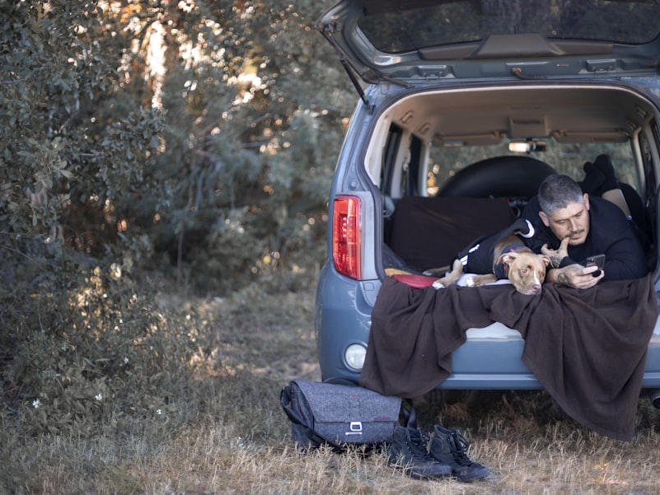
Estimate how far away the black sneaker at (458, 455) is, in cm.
381.4
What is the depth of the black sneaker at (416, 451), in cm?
383.8
